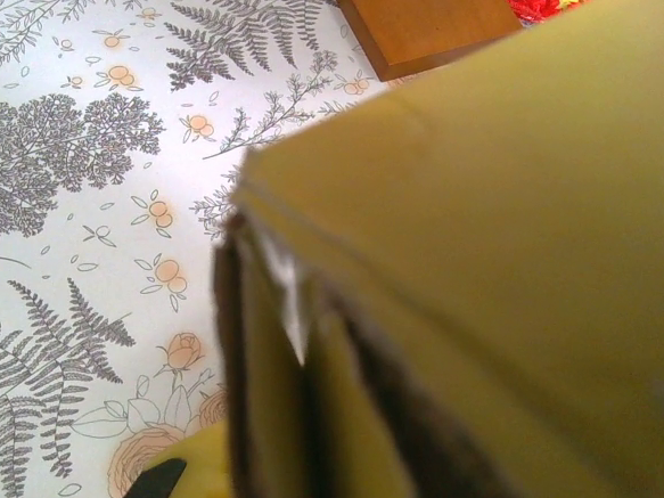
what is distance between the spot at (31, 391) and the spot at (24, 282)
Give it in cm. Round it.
6 cm.
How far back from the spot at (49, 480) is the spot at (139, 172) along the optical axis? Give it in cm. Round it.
5 cm.
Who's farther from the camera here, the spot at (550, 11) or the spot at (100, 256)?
The spot at (550, 11).
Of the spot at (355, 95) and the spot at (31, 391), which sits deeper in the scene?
The spot at (355, 95).
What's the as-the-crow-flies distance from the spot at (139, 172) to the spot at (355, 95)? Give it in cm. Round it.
15 cm.
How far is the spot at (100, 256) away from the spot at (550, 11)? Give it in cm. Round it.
37 cm.
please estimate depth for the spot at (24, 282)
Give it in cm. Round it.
23 cm.
